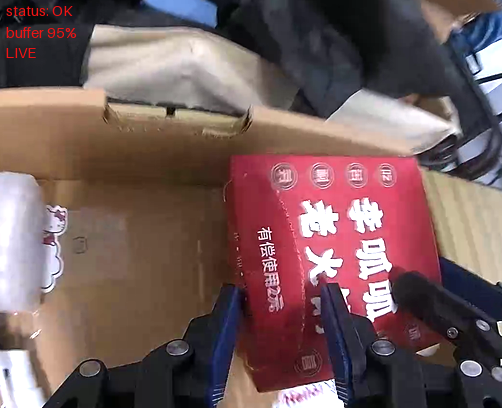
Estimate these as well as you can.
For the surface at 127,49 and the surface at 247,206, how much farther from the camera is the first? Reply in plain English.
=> Something like 8.4 cm.
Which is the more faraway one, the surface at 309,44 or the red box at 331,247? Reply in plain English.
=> My answer is the surface at 309,44.
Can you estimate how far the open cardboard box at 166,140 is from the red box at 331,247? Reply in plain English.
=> Approximately 9.3 cm.
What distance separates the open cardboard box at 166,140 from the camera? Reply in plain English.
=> Depth: 14.1 cm.
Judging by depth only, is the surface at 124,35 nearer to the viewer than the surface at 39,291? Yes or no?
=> No
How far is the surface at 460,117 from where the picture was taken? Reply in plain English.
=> Around 36.7 cm.
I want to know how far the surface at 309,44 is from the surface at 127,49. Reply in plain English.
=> Around 14.8 cm.
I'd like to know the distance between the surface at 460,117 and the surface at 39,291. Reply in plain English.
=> Roughly 53.1 cm.
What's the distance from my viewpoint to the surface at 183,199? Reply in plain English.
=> 17.7 cm or so.
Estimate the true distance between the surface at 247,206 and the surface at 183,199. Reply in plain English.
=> 6.6 cm or so.
